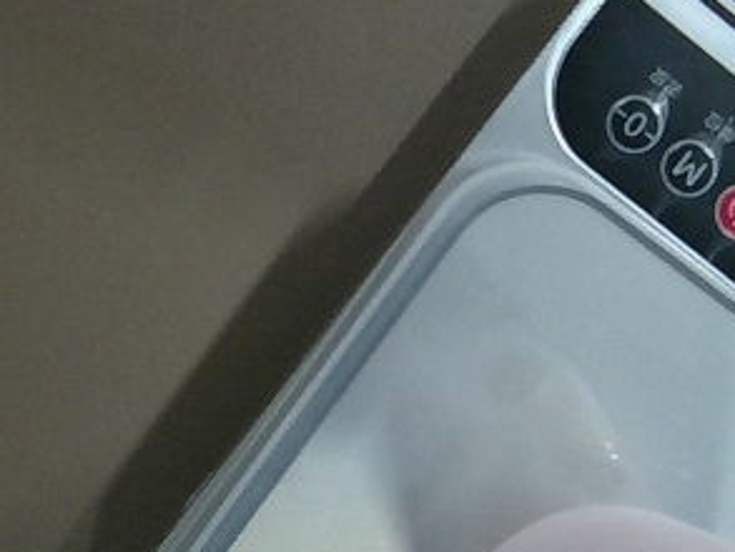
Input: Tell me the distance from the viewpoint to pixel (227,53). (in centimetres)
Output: 24.2
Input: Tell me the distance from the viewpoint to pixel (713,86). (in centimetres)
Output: 23.6
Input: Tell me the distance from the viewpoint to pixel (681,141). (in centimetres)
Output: 23.7
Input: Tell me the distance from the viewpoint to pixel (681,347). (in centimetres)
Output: 22.9
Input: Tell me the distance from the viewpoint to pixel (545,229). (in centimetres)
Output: 22.4
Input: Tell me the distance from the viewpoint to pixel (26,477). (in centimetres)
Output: 25.0
